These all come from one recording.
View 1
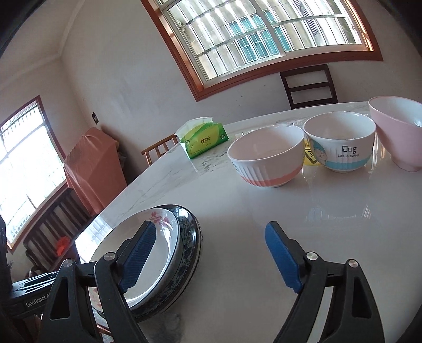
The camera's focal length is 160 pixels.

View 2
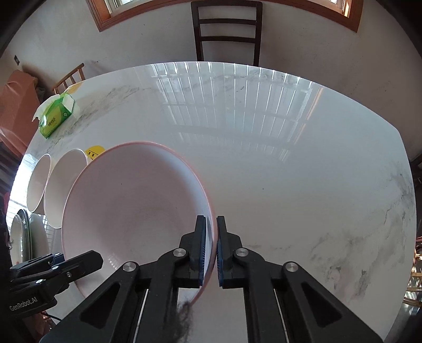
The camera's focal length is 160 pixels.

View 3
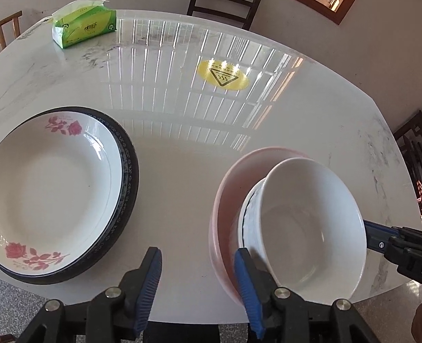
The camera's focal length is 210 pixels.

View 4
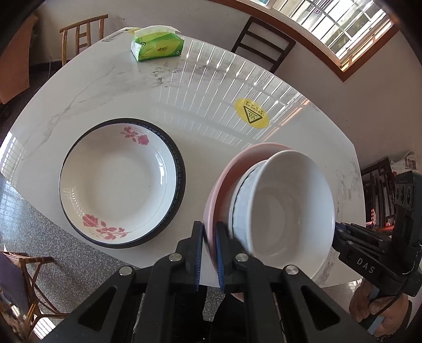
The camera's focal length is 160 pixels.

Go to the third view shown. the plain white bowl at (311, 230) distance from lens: 6.9 inches
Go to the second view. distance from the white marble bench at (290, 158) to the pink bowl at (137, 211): 7.8 inches
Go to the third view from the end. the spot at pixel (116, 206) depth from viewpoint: 6.1 inches
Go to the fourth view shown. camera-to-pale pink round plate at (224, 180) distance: 4.7 inches
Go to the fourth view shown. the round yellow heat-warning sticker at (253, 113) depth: 14.6 inches
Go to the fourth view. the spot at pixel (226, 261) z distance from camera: 3.1 inches
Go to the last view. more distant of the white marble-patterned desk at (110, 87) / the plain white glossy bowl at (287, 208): The white marble-patterned desk
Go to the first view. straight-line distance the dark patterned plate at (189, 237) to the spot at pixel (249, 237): 2.7 inches
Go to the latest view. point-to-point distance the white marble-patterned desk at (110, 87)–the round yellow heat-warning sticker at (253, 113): 13.7 inches
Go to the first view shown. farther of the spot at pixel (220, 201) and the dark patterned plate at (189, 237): The spot at pixel (220, 201)
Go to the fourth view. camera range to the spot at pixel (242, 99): 14.8 inches
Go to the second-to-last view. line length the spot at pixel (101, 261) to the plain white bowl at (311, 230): 7.8 inches
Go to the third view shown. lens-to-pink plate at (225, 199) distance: 5.9 inches
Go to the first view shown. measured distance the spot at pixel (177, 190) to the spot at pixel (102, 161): 76.8 inches
